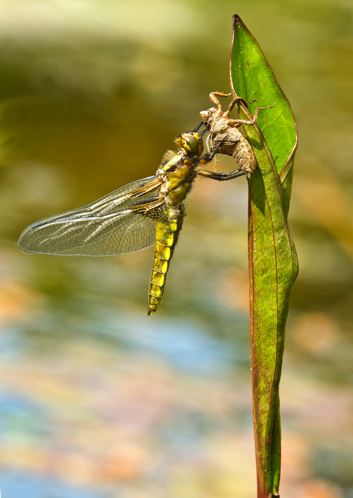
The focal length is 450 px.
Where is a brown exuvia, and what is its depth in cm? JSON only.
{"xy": [230, 132], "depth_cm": 10.7}
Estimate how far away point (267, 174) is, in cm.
9.4
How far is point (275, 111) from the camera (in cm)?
9.6
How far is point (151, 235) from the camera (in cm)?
15.8
